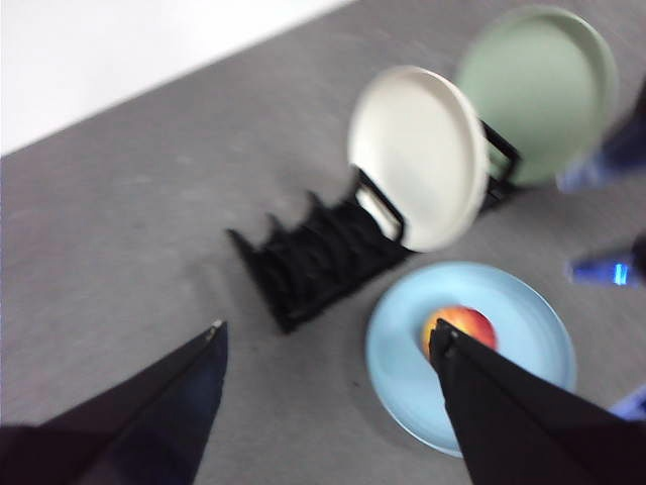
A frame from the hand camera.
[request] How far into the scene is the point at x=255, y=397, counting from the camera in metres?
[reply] ~0.500 m.
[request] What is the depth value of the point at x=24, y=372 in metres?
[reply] ~0.555 m.
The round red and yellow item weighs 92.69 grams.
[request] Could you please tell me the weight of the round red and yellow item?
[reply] The round red and yellow item weighs 92.69 grams.
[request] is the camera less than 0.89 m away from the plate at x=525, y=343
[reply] Yes.
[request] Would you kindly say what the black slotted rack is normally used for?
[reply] Holding dishes upright
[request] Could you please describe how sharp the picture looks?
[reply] Somewhat soft and blurry
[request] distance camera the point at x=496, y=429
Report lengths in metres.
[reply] ~0.094 m.
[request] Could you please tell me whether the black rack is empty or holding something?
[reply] Holding something
